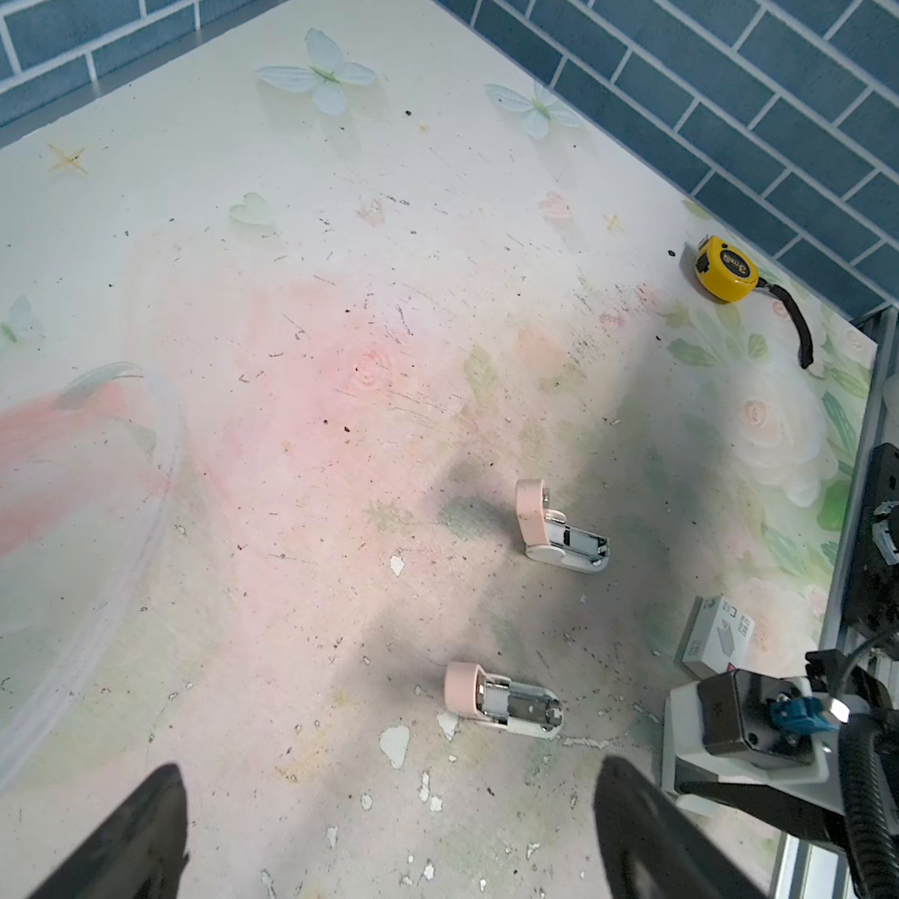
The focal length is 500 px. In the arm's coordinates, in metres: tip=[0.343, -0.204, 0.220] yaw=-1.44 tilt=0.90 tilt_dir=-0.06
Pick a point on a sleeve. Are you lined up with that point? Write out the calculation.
Sleeve: pixel (719, 634)
Spot straight below the gripper: (294, 748)
Gap right in the picture ≈ 0.292 m
Gap up in the picture ≈ 0.064 m
Picture right, in the arm's axes = (cos(yaw), sin(yaw)) = (cos(-1.44), sin(-1.44)) = (0.130, -0.991)
Picture up, in the arm's axes = (-sin(yaw), cos(yaw)) = (0.991, 0.130)
Move = gap right * picture right + gap up * picture up = 0.292 * (0.130, -0.991) + 0.064 * (0.991, 0.130) = (0.101, -0.281) m
Target = tip + move = (0.343, -0.204) + (0.101, -0.281) = (0.444, -0.485) m
Distance to move = sqrt(0.101^2 + (-0.281)^2) = 0.299 m
Lined up (within 0.02 m)? 0.299 >= 0.02, so no
